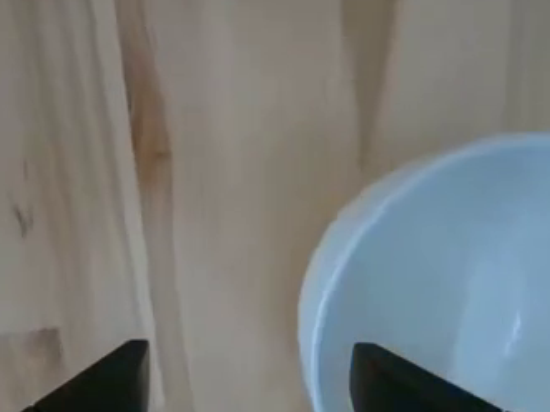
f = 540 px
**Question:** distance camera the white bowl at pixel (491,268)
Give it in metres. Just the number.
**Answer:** 0.257

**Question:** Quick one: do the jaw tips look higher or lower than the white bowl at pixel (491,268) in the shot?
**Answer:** lower

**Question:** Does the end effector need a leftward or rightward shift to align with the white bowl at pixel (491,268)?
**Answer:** right

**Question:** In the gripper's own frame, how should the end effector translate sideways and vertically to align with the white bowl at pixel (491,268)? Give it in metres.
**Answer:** 0.124 right; 0.029 down

